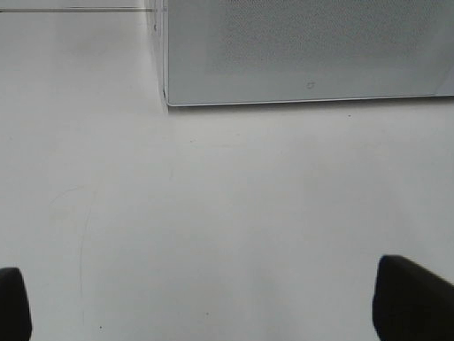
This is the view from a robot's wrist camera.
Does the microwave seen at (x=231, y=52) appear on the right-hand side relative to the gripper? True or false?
true
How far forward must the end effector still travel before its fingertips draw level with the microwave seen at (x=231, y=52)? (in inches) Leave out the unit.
15.0
